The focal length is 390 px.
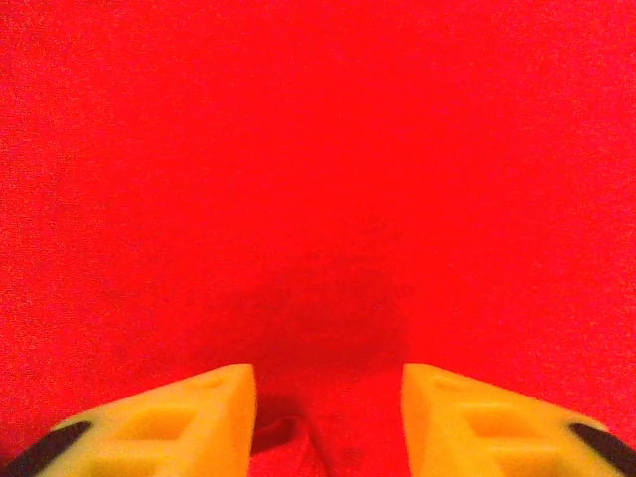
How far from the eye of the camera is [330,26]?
3.90 inches

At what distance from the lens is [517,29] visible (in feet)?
0.325

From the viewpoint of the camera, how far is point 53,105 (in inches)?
3.98

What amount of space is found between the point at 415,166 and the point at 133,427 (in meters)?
0.084

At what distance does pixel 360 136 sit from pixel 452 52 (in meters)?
0.032

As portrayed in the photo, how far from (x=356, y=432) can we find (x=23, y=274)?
0.101 m

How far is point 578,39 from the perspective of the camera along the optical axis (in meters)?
0.100

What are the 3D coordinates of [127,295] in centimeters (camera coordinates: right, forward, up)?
(-5.3, 10.5, -1.5)

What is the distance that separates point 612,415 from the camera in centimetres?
10.8

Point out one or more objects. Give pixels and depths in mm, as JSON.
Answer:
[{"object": "red cloth", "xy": [318, 198], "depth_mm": 102}]

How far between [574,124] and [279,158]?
78mm

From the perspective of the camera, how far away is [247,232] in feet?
0.339

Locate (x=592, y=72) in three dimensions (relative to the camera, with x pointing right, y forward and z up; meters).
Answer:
(0.070, 0.100, 0.043)

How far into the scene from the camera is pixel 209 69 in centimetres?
10.0

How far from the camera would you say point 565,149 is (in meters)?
0.101
